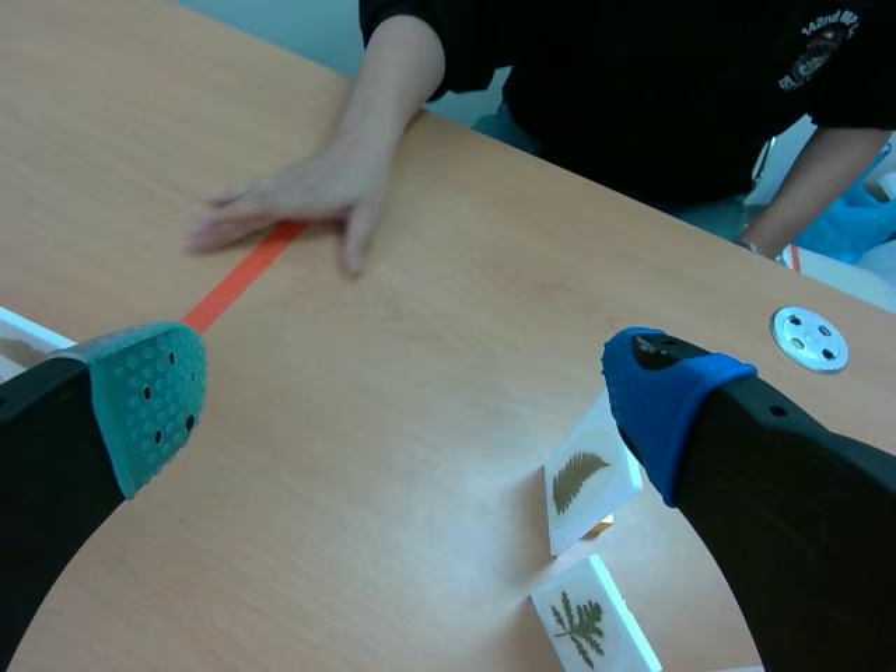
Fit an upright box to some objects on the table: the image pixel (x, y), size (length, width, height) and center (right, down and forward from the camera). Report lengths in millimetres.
1. white box with leaf: [592, 473]; [64, 14, 107]; [79, 86, 331] mm

